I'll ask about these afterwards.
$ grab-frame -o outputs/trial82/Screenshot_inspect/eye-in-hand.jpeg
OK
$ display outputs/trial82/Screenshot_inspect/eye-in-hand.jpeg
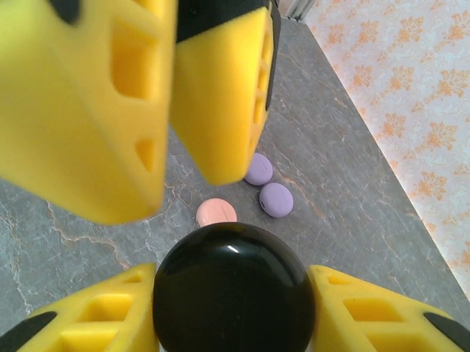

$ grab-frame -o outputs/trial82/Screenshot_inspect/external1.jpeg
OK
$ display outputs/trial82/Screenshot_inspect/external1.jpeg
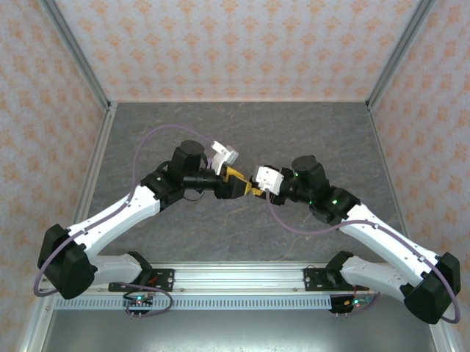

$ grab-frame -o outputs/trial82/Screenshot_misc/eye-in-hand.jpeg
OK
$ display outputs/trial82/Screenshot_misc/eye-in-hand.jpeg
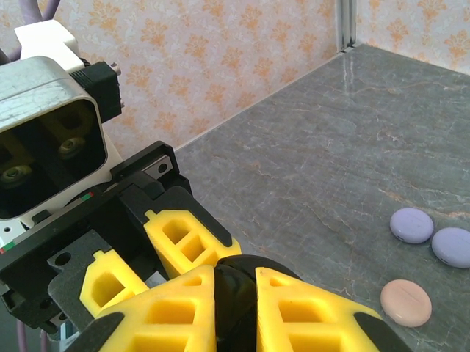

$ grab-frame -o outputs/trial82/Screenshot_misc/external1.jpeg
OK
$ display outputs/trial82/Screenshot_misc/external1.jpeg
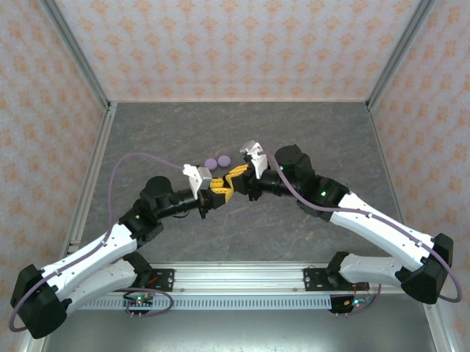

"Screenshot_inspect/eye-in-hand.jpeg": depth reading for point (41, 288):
248 millimeters
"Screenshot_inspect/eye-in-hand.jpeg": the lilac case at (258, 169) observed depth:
397 millimeters
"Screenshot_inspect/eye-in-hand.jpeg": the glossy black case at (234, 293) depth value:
78 millimeters
